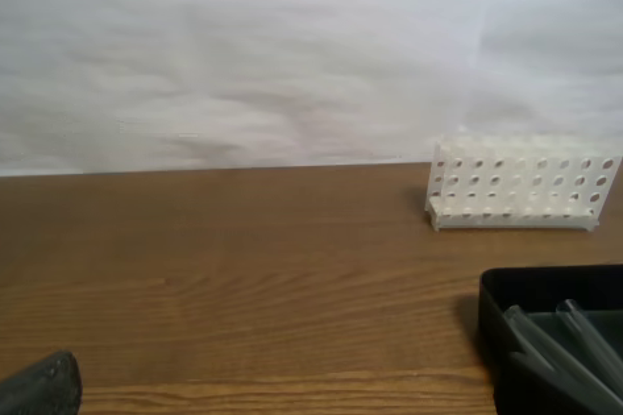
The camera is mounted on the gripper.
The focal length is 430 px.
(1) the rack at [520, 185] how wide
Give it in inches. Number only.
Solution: 4.0
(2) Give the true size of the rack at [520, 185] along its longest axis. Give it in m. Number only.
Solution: 0.189
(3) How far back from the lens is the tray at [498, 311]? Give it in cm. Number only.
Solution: 31.2
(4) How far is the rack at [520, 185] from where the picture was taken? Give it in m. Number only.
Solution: 0.461
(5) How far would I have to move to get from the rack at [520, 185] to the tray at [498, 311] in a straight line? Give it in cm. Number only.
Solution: 20.7
